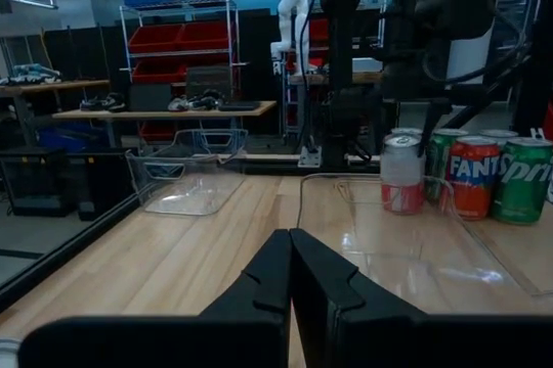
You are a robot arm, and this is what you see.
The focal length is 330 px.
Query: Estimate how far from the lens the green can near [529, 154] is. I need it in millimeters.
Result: The green can near [529, 154] sits about 456 millimeters away.
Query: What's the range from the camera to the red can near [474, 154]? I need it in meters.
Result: About 0.478 meters.
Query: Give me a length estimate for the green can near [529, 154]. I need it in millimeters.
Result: About 125 millimeters.
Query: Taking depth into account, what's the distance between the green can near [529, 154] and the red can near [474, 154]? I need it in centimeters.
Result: That's roughly 6.7 centimeters.
